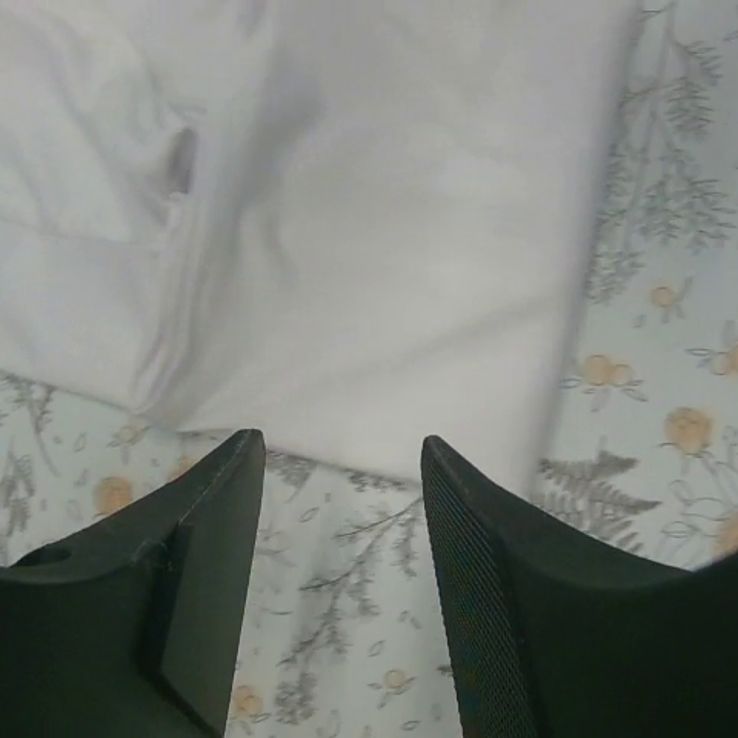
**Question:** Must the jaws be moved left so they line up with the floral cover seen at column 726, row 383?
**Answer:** Nope.

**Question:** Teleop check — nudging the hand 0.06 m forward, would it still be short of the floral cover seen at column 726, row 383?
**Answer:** Yep.

